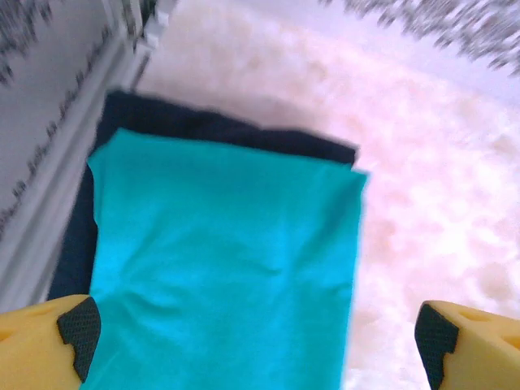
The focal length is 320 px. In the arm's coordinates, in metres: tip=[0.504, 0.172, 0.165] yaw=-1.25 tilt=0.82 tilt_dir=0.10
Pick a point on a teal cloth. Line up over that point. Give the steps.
Teal cloth: pixel (223, 278)
Spot straight below the gripper: (221, 312)
Gap right in the picture ≈ 0.001 m
Gap up in the picture ≈ 0.019 m
Picture right, in the arm's axes = (cos(yaw), sin(yaw)) = (cos(-1.25), sin(-1.25)) = (0.315, -0.949)
Picture up, in the arm's axes = (-sin(yaw), cos(yaw)) = (0.949, 0.315)
Move = gap right × picture right + gap up × picture up = 0.001 × (0.315, -0.949) + 0.019 × (0.949, 0.315) = (0.018, 0.005) m
New position = tip + move = (0.504, 0.172) + (0.018, 0.005) = (0.522, 0.177) m
Distance to move = √(0.018² + 0.005²) = 0.019 m
Lined up to begin with (within 0.02 m)? 0.019 < 0.02, so yes
